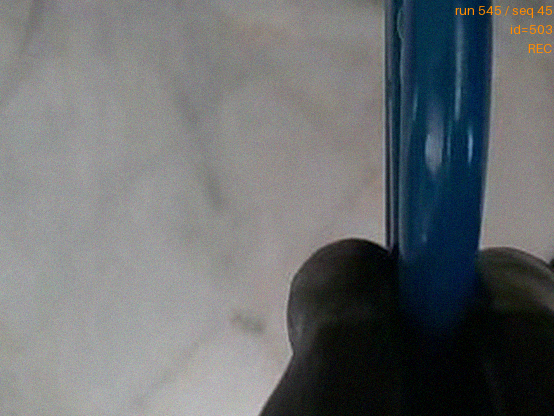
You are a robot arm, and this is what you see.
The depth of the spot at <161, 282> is 67.5 centimeters.
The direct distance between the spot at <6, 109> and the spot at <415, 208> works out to 70.3 centimeters.
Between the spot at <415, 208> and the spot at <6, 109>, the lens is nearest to the spot at <415, 208>.
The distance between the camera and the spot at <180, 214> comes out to 66.9 centimeters.
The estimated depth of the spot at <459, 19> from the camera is 6.6 centimeters.
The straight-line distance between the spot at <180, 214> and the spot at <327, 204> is 13.9 centimeters.
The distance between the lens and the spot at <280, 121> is 64.1 centimeters.
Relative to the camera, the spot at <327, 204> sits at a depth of 63.2 centimeters.
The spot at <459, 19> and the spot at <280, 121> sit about 57.9 centimeters from each other.
